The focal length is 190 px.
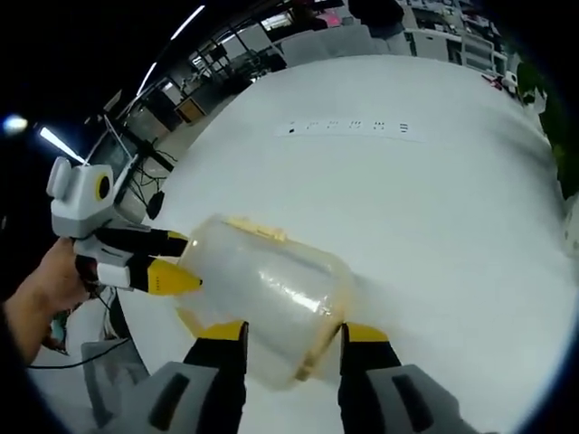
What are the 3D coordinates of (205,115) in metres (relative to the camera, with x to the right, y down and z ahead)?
(-1.960, -2.678, 3.478)

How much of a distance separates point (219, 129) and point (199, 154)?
4.44 inches

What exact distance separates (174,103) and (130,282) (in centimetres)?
612.2

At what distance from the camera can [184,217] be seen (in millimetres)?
375

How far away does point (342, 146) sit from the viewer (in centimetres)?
26.8

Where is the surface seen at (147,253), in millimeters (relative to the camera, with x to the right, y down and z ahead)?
(-177, 28, 187)

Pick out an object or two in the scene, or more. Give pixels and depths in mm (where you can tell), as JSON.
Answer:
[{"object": "container", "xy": [261, 289]}, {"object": "latch", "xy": [259, 230]}, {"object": "power strip", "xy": [349, 127], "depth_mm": 283}]

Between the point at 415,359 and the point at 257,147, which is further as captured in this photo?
the point at 257,147

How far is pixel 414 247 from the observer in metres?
0.165

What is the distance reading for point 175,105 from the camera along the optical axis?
378.8 centimetres

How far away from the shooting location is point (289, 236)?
0.772 feet

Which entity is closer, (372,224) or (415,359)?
(415,359)

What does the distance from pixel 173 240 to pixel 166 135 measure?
609.2 centimetres

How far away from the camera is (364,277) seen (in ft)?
0.579

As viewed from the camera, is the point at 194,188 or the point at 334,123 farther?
the point at 194,188

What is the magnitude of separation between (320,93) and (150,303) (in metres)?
0.640

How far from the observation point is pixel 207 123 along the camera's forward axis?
3023mm

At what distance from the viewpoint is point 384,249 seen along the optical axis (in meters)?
0.180
